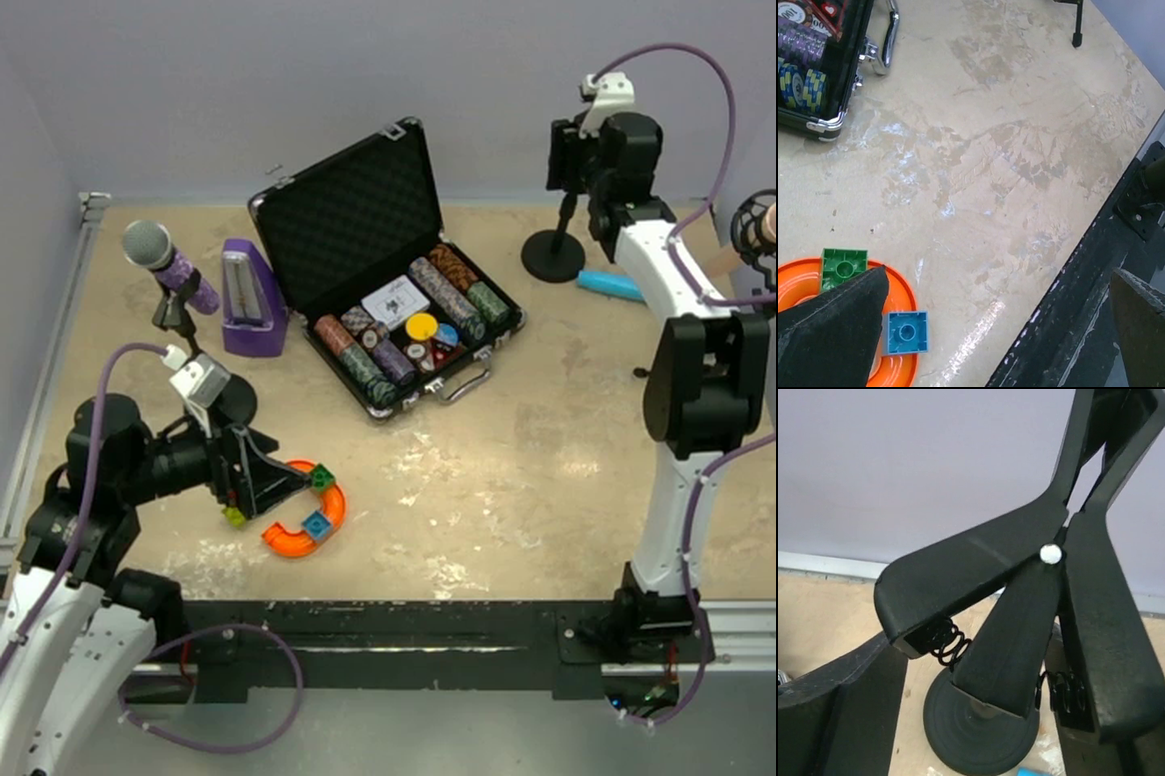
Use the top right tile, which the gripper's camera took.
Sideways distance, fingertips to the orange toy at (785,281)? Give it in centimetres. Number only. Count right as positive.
-16.9
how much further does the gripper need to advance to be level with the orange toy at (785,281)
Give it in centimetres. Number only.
7.1
